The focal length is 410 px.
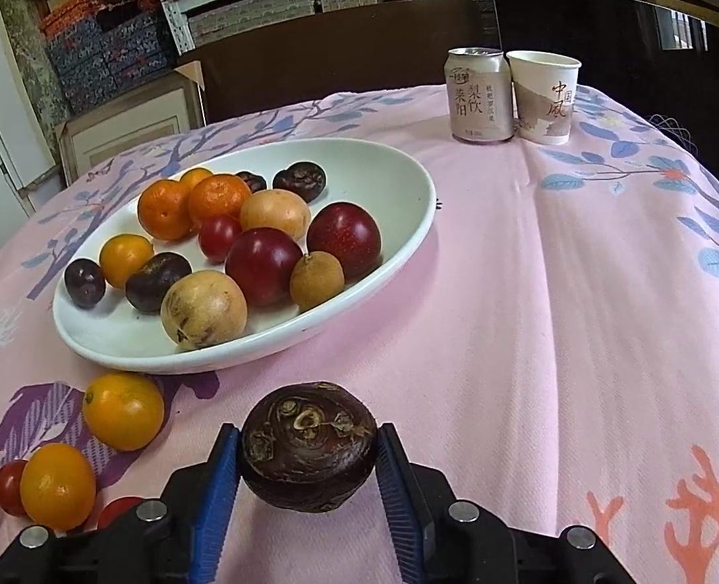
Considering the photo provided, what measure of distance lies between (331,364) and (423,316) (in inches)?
2.00

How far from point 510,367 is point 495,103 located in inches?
10.73

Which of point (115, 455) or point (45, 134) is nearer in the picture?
point (115, 455)

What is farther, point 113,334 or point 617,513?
point 113,334

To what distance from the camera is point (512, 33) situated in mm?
811

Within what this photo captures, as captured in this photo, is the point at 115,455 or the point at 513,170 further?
the point at 513,170

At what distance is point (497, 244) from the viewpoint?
9.05 inches

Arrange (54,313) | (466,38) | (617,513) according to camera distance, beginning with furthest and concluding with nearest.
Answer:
(466,38)
(54,313)
(617,513)

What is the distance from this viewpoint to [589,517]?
0.350 ft

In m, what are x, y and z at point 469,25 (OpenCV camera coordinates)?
(0.311, -0.709, 0.882)

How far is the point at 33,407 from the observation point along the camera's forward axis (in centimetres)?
18.4

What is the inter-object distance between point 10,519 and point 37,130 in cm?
156.8

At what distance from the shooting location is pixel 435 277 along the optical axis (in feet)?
0.713

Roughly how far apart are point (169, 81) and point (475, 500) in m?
1.315

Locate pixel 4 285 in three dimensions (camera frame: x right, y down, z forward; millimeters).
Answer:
(-376, -19, 313)

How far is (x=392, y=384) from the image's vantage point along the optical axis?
0.168 m

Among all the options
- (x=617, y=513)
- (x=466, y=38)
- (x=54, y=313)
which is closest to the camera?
(x=617, y=513)

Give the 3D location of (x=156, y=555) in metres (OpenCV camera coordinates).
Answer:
(-0.037, 0.049, 0.056)

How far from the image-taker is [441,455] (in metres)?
0.138

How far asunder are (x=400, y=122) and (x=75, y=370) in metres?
0.393

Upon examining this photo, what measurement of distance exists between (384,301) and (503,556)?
6.12 inches

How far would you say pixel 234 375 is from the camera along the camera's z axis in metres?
0.183

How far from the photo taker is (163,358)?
0.481ft
